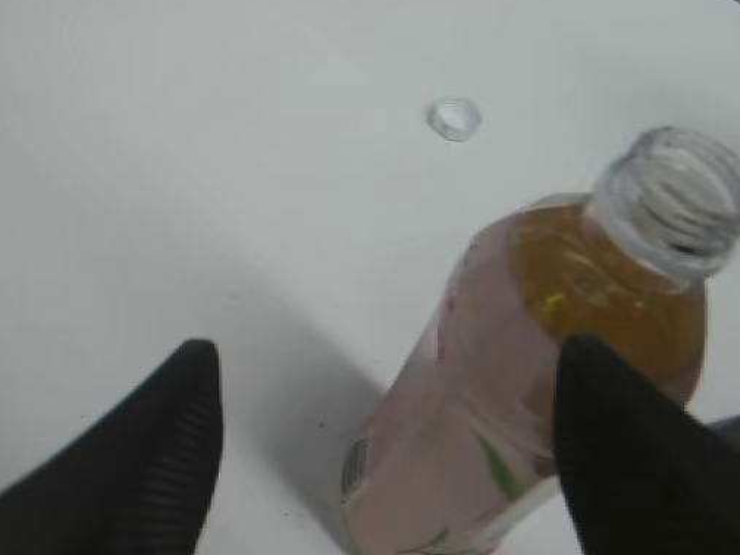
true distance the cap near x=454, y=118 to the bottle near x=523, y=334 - 11.8 in
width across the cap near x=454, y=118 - 1.4 in
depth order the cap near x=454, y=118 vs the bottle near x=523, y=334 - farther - the cap
